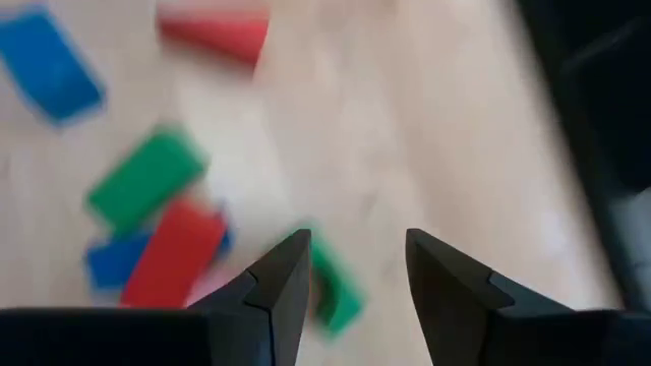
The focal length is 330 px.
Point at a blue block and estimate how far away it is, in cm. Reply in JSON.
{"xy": [46, 69], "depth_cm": 17.1}
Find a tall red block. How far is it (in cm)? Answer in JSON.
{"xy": [179, 252], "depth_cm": 16.1}
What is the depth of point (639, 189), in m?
0.285
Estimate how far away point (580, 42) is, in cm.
29.6
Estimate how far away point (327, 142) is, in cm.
23.1
